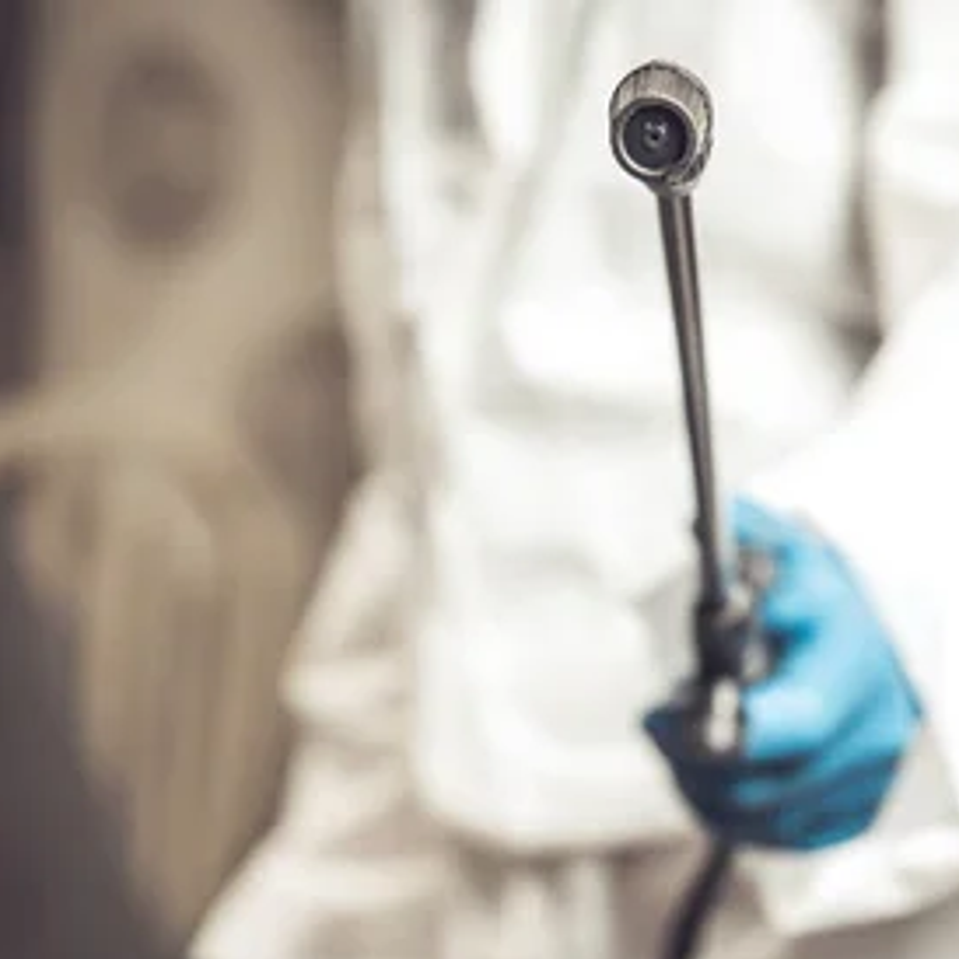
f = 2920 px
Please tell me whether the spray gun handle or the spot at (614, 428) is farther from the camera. The spot at (614, 428)
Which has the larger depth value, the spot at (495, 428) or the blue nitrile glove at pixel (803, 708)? The spot at (495, 428)
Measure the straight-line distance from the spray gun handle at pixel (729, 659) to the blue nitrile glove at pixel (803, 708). 3.3 cm
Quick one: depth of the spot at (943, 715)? 101.6 cm
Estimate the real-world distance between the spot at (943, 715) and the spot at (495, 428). 27.8 cm
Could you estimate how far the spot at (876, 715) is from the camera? 100.8 cm
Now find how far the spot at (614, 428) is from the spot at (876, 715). 21.5 cm
